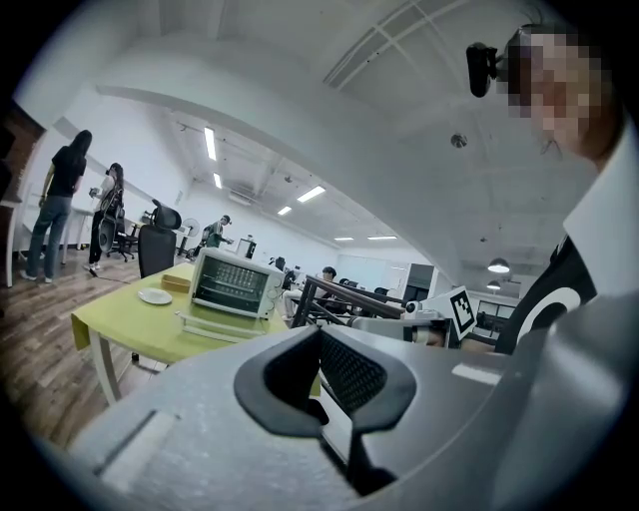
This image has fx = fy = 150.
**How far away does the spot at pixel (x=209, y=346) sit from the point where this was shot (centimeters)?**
37.7cm

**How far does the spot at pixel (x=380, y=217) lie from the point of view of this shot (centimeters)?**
227.4cm

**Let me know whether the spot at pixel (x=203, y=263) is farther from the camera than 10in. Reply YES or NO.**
YES

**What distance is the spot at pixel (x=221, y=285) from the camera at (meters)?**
0.670m

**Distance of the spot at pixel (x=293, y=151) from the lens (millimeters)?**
1379mm

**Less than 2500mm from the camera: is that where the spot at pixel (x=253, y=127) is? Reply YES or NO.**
YES

